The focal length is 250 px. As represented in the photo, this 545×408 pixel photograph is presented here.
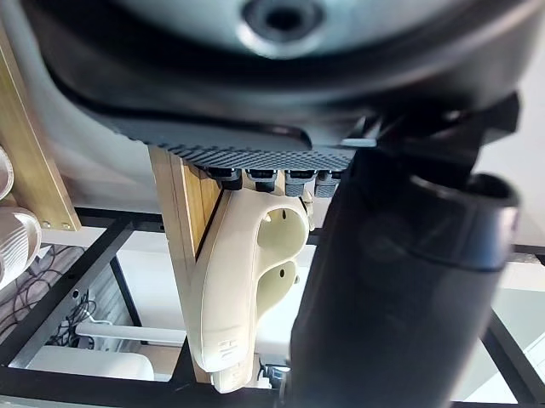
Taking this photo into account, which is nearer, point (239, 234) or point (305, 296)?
point (305, 296)

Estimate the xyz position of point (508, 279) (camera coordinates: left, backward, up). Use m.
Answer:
(-0.499, -0.556, -0.136)

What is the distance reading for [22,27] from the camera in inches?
10.45

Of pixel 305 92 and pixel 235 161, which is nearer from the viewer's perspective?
pixel 305 92

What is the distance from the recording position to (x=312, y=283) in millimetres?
65

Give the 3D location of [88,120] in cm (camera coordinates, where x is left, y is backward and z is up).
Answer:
(26.3, -34.2, 13.2)

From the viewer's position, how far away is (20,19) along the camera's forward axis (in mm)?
259

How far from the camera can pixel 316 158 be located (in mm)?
68

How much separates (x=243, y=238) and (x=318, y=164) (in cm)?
8.1

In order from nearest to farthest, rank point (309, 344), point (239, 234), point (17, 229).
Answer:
point (309, 344), point (239, 234), point (17, 229)

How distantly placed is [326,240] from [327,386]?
36mm

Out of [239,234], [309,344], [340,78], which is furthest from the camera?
[239,234]

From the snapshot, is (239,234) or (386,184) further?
(239,234)

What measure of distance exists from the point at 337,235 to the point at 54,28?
6.3 centimetres

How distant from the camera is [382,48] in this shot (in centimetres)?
4.0

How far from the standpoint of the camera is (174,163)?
10.2 cm

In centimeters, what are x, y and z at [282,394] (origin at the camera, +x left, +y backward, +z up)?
(0.0, -7.6, -5.3)

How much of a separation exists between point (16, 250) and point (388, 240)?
0.452 meters

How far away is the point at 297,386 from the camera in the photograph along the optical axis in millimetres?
69

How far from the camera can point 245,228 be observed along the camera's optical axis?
0.146 m

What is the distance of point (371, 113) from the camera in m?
0.048

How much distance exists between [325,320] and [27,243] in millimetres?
462
